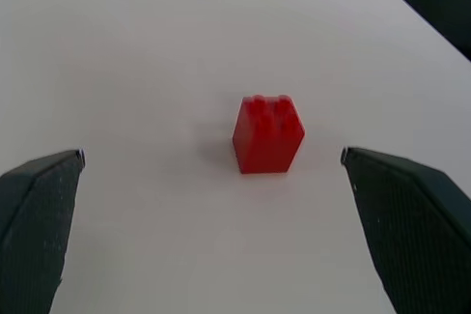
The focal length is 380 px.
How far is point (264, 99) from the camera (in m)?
0.215
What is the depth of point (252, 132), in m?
0.206
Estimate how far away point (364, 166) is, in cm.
9.2
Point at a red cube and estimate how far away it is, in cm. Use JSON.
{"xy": [268, 134], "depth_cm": 20.5}
